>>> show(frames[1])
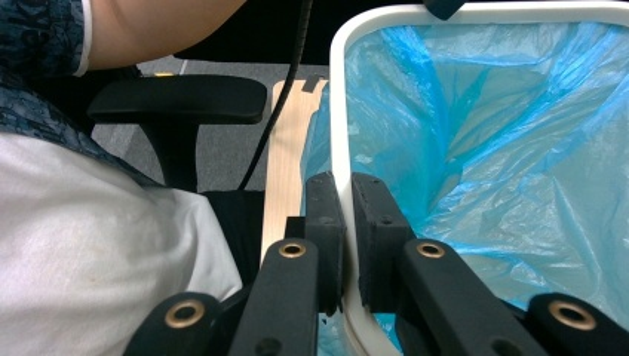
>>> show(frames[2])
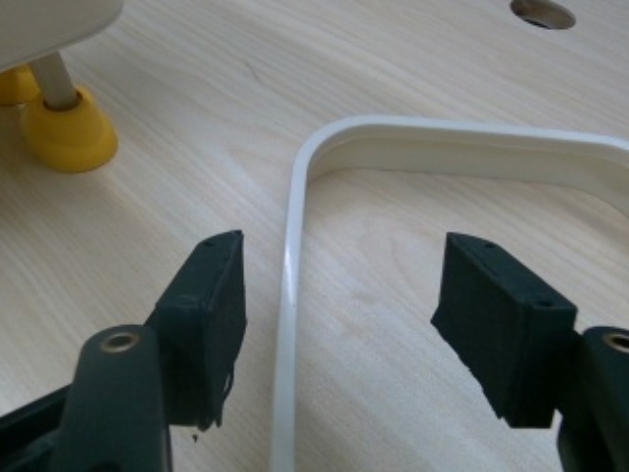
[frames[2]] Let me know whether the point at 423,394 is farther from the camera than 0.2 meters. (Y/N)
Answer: N
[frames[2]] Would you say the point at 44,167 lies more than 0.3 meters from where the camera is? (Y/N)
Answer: N
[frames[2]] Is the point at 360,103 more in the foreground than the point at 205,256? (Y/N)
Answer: N
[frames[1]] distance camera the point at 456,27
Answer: about 0.169 meters
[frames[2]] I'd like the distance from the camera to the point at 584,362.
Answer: about 0.065 meters
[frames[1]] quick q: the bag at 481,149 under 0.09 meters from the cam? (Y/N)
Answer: N
